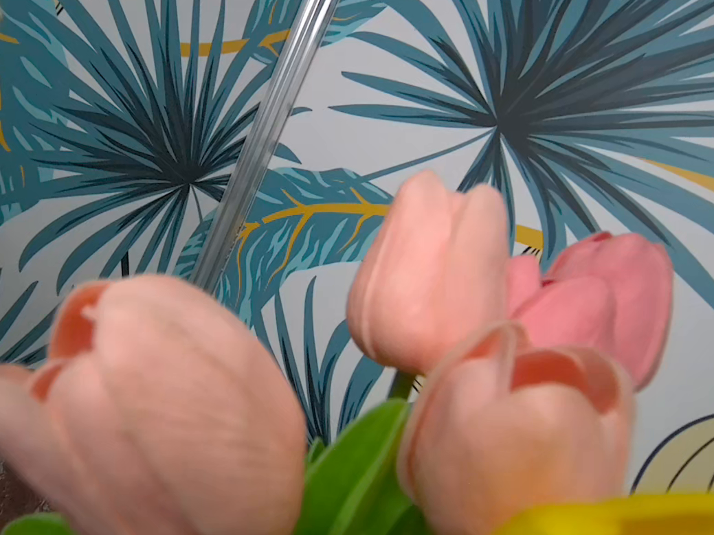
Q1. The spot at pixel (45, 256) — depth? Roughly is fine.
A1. It's about 20 in away.

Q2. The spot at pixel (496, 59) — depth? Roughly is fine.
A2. It's about 22 in away.

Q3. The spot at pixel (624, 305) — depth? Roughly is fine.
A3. It's about 5 in away.

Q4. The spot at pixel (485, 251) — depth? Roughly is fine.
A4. It's about 4 in away.

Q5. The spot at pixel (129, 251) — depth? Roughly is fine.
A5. It's about 23 in away.

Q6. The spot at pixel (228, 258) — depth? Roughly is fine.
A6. It's about 28 in away.

